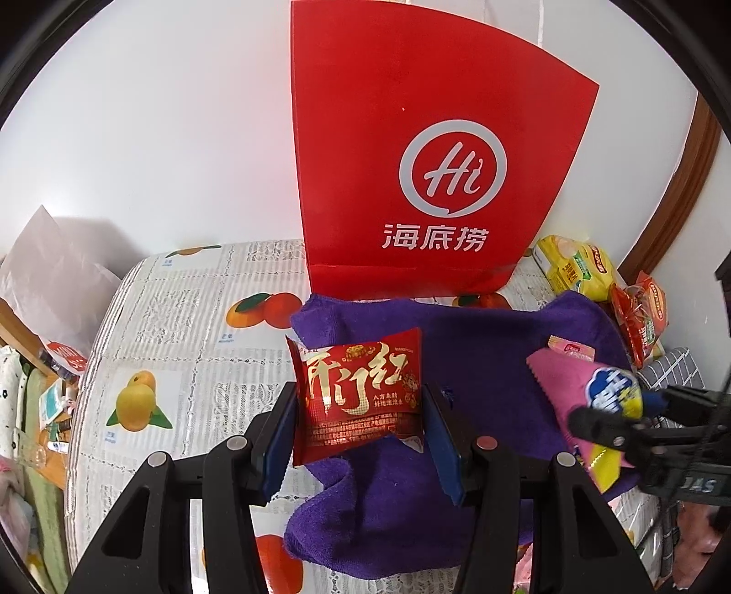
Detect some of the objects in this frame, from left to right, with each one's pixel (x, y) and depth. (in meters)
1. purple towel: [382, 509]; 0.170 m
2. red paper bag: [433, 147]; 0.159 m
3. yellow snack bag: [585, 269]; 0.292 m

